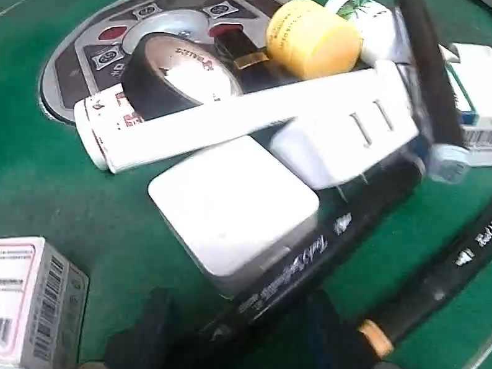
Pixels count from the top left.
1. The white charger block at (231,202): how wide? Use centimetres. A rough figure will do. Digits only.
4
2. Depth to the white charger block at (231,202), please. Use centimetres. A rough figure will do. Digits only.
13
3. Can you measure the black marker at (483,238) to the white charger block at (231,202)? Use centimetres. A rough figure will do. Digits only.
10
